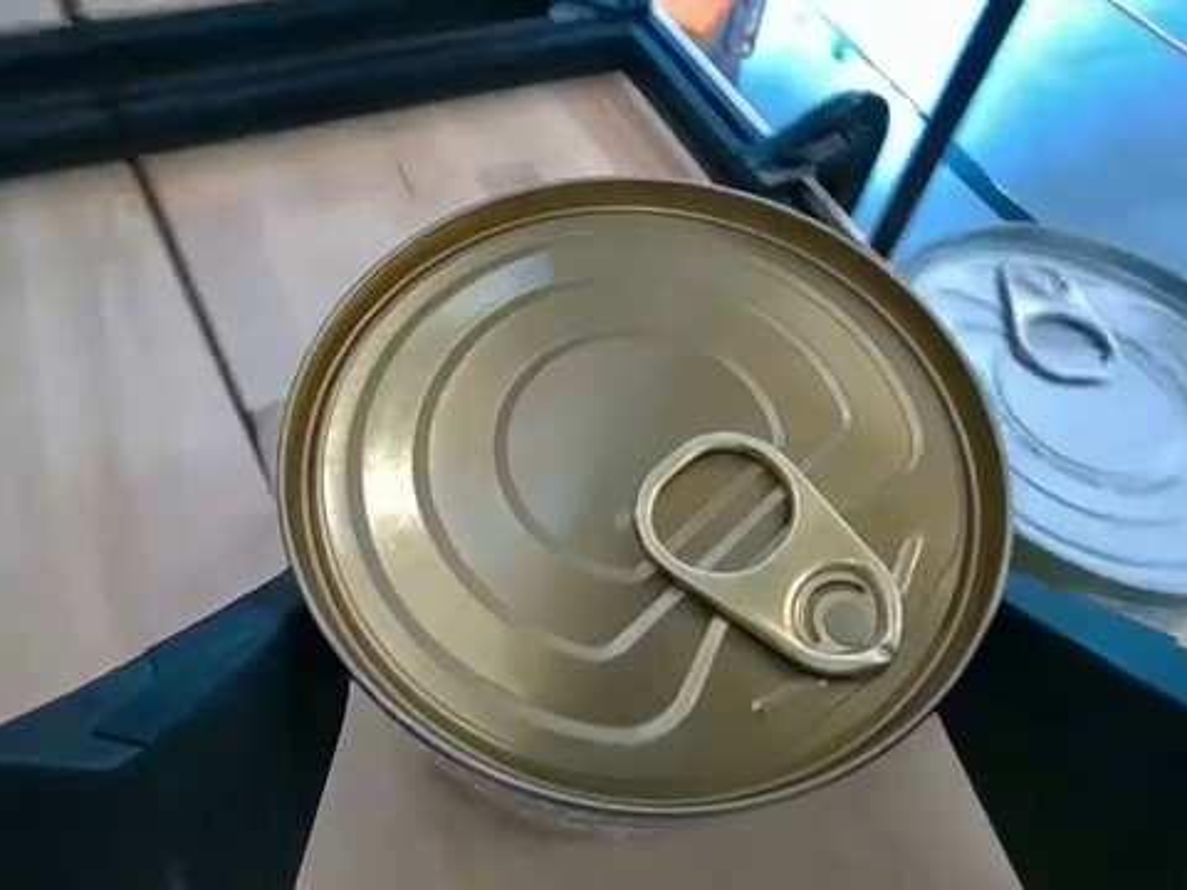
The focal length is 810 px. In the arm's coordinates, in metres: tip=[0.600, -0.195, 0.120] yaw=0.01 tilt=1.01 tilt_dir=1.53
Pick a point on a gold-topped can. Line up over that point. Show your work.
Gold-topped can: at (641, 495)
Spot straight below the gripper: (643, 582)
Gap right in the picture ≈ -0.005 m
Gap up in the picture ≈ -0.003 m
Picture right, in the arm's axes = (cos(yaw), sin(yaw)) = (cos(0.01), sin(0.01)) = (1.000, 0.010)
Picture up, in the arm's axes = (-sin(yaw), cos(yaw)) = (-0.010, 1.000)
Move = gap right × picture right + gap up × picture up = -0.005 × (1.000, 0.010) + (-0.003) × (-0.010, 1.000) = (-0.005, -0.003) m
Goal = tip + move = (0.600, -0.195) + (-0.005, -0.003) = (0.595, -0.198) m
Length of the move = √((-0.005)² + (-0.003)²) = 0.006 m
Lined up before the move (within 0.02 m)? 0.006 < 0.02, so yes
